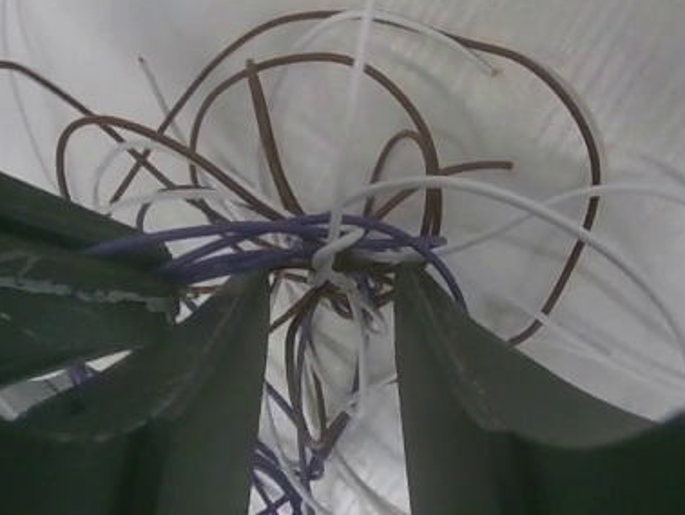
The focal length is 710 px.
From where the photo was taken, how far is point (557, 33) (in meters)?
0.17

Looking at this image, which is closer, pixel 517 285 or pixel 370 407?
pixel 517 285

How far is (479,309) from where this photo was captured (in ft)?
0.61

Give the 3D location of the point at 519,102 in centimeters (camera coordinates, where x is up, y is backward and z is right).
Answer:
(3.8, -17.1, 4.3)

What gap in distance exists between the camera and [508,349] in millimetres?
102

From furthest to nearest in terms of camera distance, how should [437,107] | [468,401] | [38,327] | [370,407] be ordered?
[370,407] → [437,107] → [38,327] → [468,401]

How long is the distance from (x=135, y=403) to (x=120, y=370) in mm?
13

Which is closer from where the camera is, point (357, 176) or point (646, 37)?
point (646, 37)

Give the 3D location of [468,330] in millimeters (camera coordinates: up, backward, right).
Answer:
(-11, -109, 19)

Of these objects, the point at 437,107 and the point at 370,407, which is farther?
the point at 370,407

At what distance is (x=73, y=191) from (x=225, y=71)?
0.229ft

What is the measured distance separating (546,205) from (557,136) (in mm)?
17

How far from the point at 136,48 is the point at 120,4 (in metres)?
0.01

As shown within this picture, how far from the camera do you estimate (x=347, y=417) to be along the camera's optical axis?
0.20 meters

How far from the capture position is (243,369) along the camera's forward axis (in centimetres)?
12.4

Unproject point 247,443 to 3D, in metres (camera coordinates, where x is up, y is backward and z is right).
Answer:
(-0.034, -0.134, -0.017)

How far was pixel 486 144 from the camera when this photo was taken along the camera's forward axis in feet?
0.58

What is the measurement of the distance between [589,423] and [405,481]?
5.33 inches

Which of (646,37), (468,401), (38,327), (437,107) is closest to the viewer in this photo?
(468,401)

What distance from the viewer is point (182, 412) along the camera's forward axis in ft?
0.26

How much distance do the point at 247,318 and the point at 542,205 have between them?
0.276 ft

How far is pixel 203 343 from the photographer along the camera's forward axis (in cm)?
10.4

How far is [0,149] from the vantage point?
24.0 centimetres
